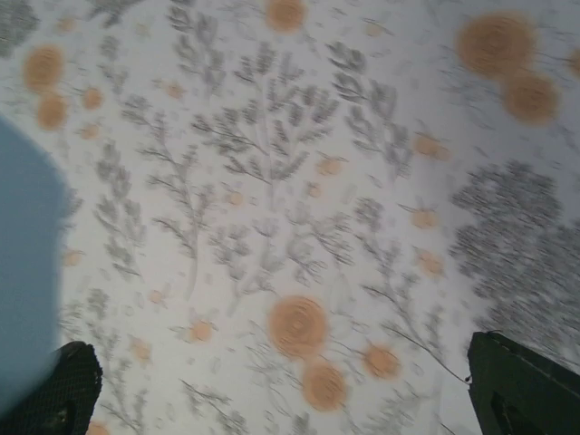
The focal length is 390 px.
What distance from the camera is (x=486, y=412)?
9.1 cm

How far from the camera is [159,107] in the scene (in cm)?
28.8

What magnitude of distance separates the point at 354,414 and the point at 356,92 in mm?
206

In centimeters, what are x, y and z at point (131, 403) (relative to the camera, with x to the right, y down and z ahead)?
(-11.0, 12.9, 26.4)

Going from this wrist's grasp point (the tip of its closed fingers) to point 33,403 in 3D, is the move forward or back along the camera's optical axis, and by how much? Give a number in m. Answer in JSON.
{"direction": "back", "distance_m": 0.023}

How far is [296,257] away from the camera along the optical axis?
25.6 cm

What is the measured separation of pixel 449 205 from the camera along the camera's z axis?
24.4 cm

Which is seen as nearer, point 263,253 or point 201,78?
point 263,253

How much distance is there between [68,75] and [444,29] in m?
0.285

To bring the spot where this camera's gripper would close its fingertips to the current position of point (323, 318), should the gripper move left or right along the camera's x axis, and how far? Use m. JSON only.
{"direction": "right", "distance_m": 0.022}

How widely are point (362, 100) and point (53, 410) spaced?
23.9 cm

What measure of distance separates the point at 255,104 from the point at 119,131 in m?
0.108

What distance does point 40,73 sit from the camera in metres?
0.313

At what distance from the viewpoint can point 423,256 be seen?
0.242 m

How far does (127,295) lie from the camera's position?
10.80 inches

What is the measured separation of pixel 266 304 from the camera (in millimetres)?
256

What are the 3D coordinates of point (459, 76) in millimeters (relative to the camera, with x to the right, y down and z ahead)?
(108, -90, 252)

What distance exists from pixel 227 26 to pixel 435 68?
0.151 meters

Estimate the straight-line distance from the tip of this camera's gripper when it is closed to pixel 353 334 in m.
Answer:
0.159

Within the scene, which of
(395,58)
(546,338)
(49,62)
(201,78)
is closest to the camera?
(546,338)

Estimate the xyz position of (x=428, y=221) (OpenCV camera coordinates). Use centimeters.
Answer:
(8.6, 0.3, 24.5)

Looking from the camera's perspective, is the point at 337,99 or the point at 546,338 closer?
the point at 546,338

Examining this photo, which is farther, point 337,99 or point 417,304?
point 337,99

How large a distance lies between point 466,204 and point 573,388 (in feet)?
0.627

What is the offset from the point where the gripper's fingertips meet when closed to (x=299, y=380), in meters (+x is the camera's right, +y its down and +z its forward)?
(0.007, 0.069, 0.151)

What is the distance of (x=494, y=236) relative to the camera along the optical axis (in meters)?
0.237

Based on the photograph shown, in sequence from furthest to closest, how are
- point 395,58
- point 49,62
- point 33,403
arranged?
point 49,62 → point 395,58 → point 33,403
